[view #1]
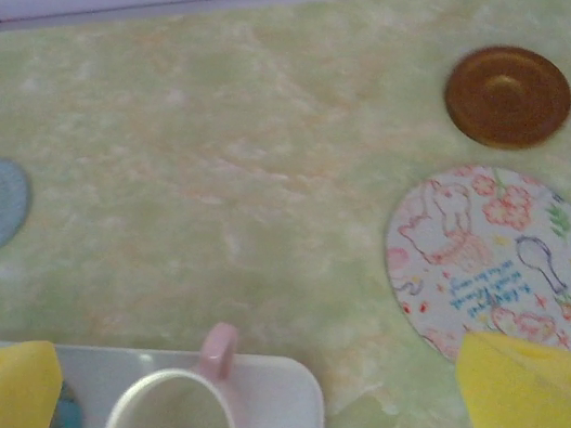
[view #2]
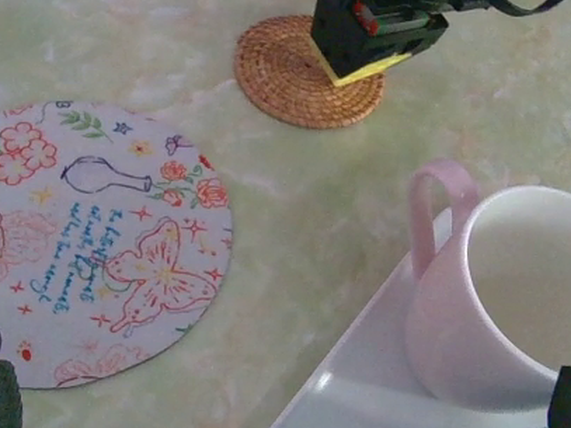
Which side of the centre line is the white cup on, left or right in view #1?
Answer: left
